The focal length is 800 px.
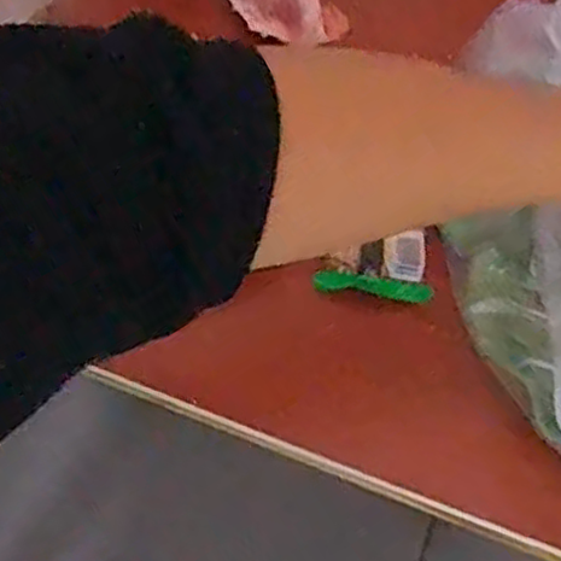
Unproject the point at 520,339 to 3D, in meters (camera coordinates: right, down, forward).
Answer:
(0.107, 0.027, 0.381)

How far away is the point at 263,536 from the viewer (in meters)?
0.83

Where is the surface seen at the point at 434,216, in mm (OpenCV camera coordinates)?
(56, -24, 309)

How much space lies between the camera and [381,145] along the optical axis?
0.27 meters

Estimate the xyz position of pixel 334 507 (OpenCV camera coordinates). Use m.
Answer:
(0.052, 0.232, 0.832)

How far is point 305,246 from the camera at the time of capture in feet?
0.93

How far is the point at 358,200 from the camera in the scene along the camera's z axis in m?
0.28

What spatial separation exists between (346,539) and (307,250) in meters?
0.60

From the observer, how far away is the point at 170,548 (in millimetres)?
827

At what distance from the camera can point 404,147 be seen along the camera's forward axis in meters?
0.27

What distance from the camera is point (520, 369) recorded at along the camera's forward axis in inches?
14.97

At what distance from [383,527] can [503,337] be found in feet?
1.59

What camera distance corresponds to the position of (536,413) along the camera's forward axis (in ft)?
1.24

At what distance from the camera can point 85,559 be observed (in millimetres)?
814
